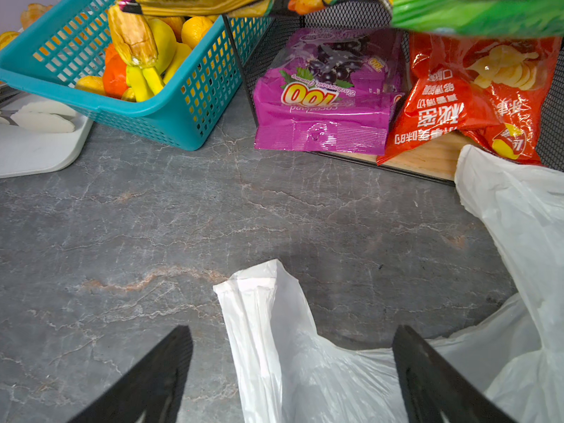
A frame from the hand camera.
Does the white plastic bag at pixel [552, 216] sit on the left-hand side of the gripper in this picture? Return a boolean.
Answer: false
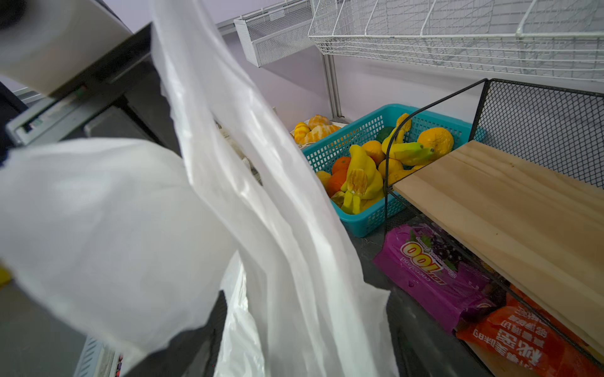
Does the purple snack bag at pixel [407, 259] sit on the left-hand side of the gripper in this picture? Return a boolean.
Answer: false
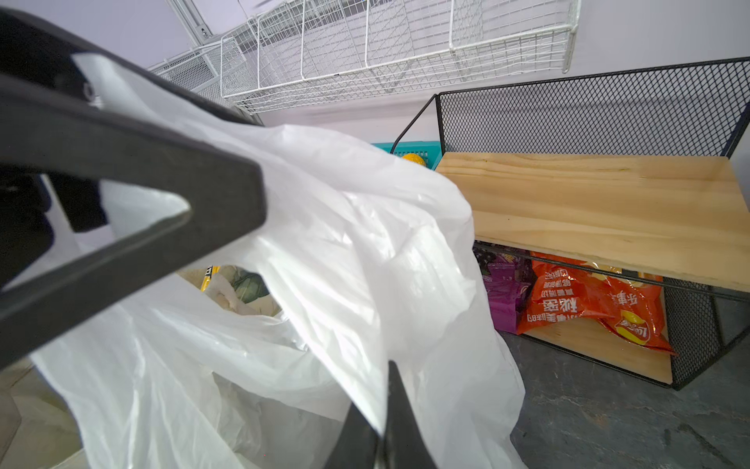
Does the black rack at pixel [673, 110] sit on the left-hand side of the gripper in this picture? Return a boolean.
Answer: false
